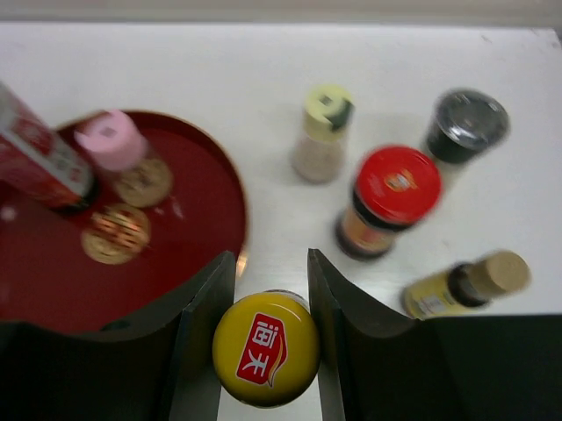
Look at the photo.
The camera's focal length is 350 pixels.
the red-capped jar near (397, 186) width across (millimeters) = 56
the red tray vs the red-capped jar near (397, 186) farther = red tray
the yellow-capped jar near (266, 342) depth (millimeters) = 99
